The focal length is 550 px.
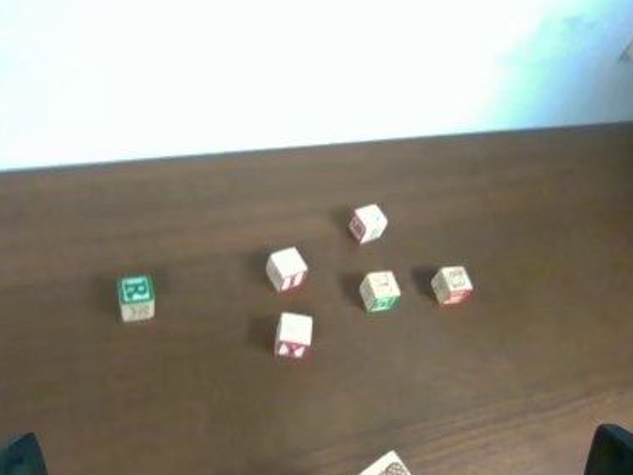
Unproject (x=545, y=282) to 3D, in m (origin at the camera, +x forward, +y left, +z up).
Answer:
(0.689, -0.289, -0.057)

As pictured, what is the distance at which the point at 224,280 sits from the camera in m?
0.58

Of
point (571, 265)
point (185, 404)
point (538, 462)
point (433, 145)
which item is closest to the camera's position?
point (185, 404)

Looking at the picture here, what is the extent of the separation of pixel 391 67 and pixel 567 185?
346mm

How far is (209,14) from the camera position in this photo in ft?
1.78

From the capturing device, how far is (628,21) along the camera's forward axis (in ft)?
2.53

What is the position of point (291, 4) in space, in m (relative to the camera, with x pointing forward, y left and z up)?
(0.565, 0.025, 0.234)

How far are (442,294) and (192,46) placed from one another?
37.4cm

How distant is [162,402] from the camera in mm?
481

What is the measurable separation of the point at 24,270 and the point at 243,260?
0.702ft

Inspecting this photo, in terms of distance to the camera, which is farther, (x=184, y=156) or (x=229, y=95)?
(x=184, y=156)

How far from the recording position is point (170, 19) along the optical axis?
0.53m

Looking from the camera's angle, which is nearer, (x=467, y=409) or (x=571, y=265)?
(x=467, y=409)

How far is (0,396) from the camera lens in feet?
1.49

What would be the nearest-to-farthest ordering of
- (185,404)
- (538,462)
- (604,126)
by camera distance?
(185,404) → (538,462) → (604,126)

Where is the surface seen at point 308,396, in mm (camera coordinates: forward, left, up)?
(518, 8, -151)

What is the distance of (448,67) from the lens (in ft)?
2.35

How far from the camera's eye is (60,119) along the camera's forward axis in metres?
0.57

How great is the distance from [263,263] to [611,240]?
1.661ft

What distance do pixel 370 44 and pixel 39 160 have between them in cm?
39.1

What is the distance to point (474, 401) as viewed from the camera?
1.827 feet

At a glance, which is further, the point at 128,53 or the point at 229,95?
the point at 229,95

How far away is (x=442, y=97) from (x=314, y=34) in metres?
0.23
